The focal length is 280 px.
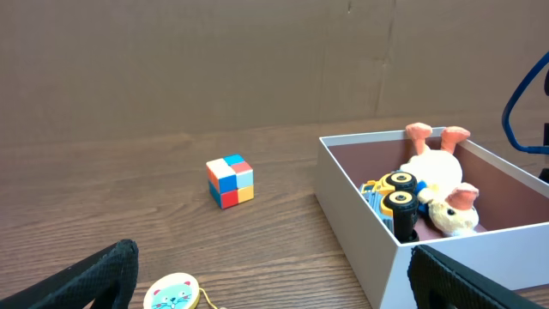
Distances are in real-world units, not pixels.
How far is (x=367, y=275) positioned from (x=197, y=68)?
46.3 centimetres

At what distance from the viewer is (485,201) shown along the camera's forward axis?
0.343 metres

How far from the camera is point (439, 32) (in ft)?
1.965

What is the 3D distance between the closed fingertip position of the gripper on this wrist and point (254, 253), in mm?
233

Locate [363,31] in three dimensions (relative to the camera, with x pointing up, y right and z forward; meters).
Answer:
(0.254, 0.181, 0.567)

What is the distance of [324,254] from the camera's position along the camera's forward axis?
0.313 meters

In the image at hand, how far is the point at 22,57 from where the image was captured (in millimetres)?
477

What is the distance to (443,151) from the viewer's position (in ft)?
1.205

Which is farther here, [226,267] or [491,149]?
[491,149]

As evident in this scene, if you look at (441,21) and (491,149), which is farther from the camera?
(441,21)

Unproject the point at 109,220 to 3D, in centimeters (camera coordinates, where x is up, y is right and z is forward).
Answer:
(-8.4, -21.6, 36.0)

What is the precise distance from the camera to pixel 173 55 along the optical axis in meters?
0.520

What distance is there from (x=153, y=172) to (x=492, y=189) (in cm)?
48.3

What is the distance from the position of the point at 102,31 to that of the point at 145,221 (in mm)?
351

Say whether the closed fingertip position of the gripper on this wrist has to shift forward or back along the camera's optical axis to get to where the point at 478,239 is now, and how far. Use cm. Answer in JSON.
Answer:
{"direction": "forward", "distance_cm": 11.8}

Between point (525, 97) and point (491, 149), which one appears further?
point (525, 97)

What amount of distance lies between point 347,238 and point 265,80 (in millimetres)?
383

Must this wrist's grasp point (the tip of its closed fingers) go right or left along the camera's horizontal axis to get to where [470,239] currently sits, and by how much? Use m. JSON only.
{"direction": "right", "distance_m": 0.151}

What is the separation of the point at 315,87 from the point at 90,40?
0.432 metres

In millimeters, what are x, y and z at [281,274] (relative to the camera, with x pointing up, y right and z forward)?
(-124, 7, 290)

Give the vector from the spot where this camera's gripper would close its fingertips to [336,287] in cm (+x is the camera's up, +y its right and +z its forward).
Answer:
(-9.8, 6.2, 18.1)

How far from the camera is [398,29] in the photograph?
22.82 inches

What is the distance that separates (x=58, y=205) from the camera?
38.6 cm

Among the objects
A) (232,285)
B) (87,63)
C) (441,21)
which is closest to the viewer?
(232,285)

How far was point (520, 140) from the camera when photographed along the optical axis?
1.850 ft

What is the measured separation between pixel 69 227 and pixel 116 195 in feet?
0.235

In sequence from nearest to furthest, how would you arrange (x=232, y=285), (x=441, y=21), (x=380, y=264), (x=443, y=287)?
(x=443, y=287) → (x=380, y=264) → (x=232, y=285) → (x=441, y=21)
